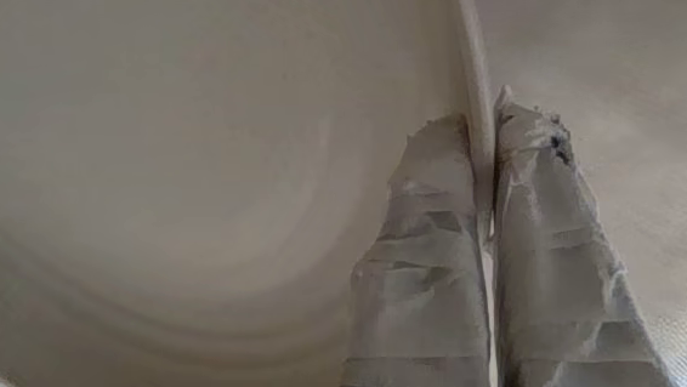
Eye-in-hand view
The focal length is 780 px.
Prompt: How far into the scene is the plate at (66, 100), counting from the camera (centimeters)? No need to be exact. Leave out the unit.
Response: 21

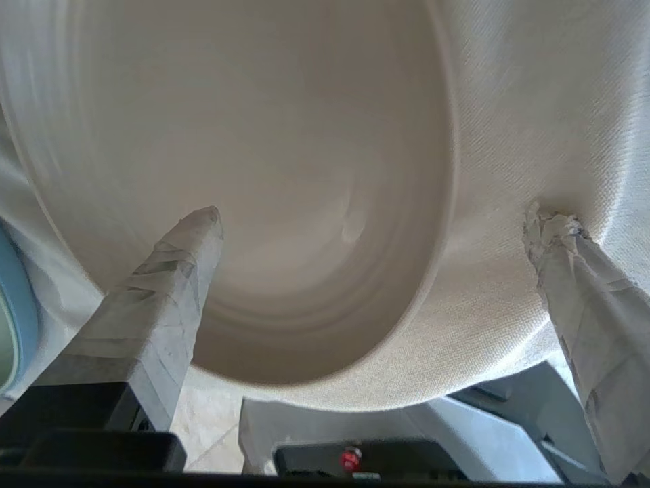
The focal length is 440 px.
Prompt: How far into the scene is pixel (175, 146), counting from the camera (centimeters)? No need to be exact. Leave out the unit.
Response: 19

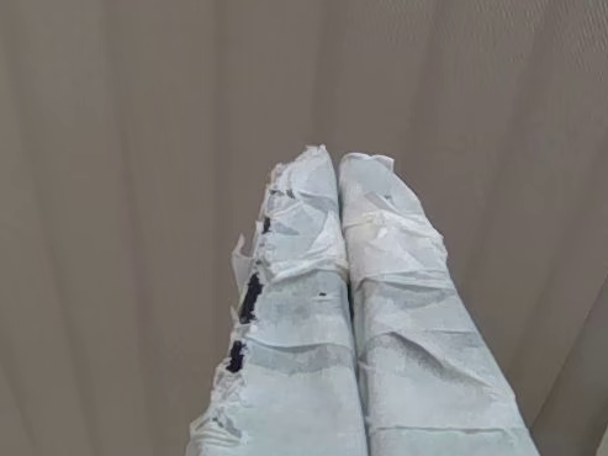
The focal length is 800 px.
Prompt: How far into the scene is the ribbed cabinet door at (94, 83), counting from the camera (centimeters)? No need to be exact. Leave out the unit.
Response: 34

